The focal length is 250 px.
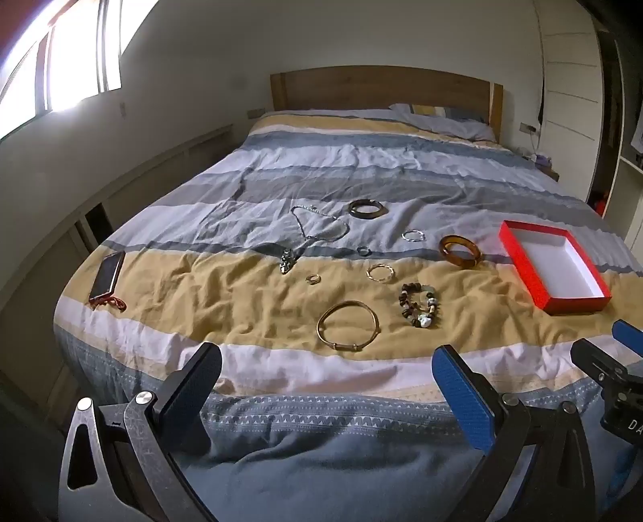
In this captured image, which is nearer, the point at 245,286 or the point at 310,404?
the point at 310,404

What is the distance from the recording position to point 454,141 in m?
1.153

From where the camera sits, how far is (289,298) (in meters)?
0.323

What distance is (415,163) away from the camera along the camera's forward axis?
75.3 centimetres

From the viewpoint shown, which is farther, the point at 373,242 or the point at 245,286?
the point at 373,242

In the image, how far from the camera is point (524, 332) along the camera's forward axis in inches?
9.43

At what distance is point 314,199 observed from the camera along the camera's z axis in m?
0.549

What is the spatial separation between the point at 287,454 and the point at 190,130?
1.931m

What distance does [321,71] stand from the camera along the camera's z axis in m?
1.425

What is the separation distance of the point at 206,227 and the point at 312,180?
316 millimetres

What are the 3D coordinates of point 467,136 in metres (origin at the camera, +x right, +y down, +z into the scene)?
(0.934, -0.904, 1.262)

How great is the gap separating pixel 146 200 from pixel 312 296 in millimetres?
1398

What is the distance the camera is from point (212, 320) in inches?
12.14

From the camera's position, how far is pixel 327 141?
1068 mm

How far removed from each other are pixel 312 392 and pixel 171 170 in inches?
65.18

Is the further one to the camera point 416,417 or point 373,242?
point 373,242

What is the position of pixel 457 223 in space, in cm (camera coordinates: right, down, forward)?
(26.5, -10.0, 44.4)
